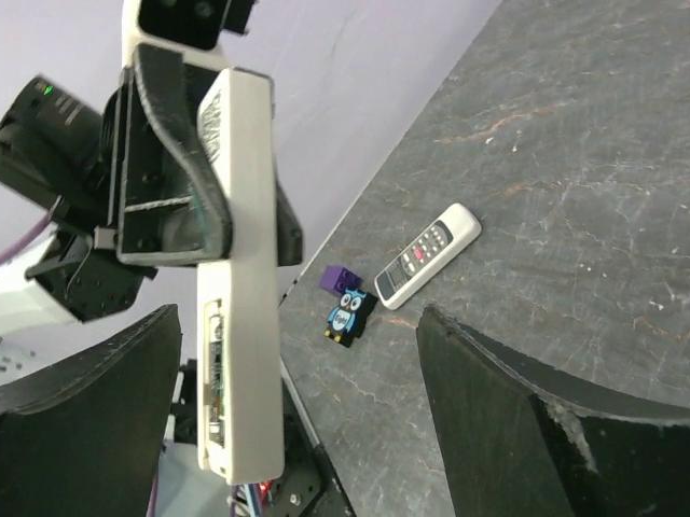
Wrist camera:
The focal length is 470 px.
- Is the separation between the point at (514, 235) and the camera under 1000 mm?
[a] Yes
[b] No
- [a] Yes
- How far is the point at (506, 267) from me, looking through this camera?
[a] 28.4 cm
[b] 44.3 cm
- [b] 44.3 cm
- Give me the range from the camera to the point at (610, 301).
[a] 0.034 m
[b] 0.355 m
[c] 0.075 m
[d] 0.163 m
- [b] 0.355 m
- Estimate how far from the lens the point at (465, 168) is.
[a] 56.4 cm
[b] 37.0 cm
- [a] 56.4 cm
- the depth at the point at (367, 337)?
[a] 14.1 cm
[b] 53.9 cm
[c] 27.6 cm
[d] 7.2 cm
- [b] 53.9 cm
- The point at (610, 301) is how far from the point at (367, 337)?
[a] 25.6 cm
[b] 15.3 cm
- [a] 25.6 cm
